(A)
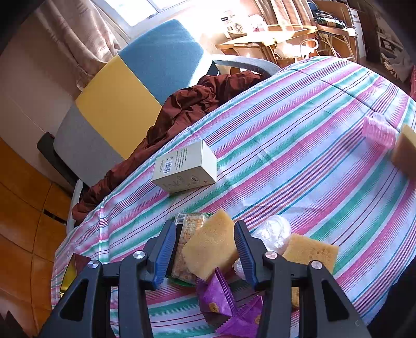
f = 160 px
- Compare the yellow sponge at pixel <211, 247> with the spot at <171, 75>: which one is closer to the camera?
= yellow sponge at pixel <211, 247>
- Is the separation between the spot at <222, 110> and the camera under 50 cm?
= Yes
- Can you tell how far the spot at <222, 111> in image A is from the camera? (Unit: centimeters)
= 32
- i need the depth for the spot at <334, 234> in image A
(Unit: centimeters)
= 12
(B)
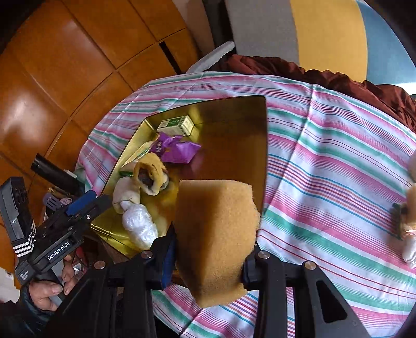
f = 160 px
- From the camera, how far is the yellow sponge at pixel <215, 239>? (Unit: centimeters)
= 7
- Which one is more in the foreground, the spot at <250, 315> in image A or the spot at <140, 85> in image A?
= spot at <250, 315> in image A
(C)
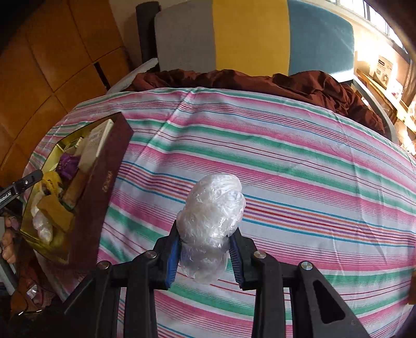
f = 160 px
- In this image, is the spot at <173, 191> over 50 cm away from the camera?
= No
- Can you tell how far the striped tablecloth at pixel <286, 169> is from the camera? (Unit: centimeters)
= 21
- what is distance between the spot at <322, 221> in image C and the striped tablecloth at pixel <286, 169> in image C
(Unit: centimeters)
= 9
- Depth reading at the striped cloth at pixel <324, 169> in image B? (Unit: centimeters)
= 18
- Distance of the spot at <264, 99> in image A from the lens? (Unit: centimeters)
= 28
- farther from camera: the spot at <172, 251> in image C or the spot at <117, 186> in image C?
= spot at <117, 186> in image C
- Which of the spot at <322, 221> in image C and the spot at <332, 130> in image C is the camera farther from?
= spot at <332, 130> in image C
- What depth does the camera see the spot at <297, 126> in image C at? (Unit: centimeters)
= 25
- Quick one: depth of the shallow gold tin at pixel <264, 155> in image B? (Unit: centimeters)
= 22
